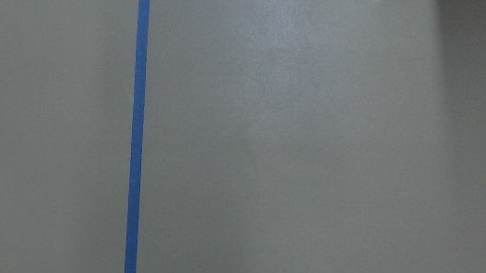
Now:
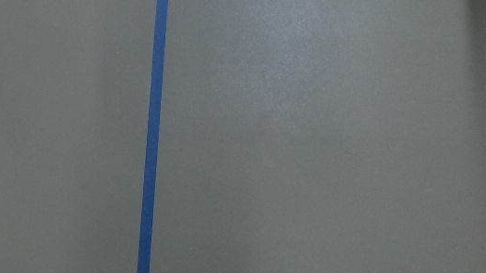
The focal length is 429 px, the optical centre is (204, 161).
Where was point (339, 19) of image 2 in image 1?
[314, 31]
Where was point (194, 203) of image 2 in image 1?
[178, 212]
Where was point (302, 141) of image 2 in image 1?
[280, 149]
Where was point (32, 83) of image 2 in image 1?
[19, 99]
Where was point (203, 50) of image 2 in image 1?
[183, 63]
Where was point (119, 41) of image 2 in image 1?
[102, 56]
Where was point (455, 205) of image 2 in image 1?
[429, 207]
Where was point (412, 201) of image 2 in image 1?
[387, 204]
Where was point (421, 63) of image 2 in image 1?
[393, 71]
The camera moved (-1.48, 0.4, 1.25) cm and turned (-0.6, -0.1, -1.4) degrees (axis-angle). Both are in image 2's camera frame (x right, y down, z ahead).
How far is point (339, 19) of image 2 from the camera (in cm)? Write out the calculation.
Match in image 1: (314, 31)
Lens distortion: small
Corrected for the turn = (314, 31) rotated by (0.6, 0.1, 1.4) degrees = (318, 29)
Disparity in x = 318 - 339 = -21 px
Pixels from centre = 318 - 204 = 114 px
Depth = (focal length * move right - pixels from centre * move ahead) / disparity = (429 * (-1.48) - 114 * 1.25) / (-21) = (-634.92 - 142.5) / (-21) = -777.42 / (-21) = 37.0 cm
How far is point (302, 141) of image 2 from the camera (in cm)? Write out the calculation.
Match in image 1: (280, 149)
Lens distortion: small
Corrected for the turn = (280, 149) rotated by (0.6, 0.1, 1.4) degrees = (281, 146)
Disparity in x = 281 - 302 = -21 px
Pixels from centre = 281 - 204 = 77 px
Depth = (focal length * move right - pixels from centre * move ahead) / disparity = (429 * (-1.48) - 77 * 1.25) / (-21) = (-634.92 - 96.25) / (-21) = -731.17 / (-21) = 34.8 cm
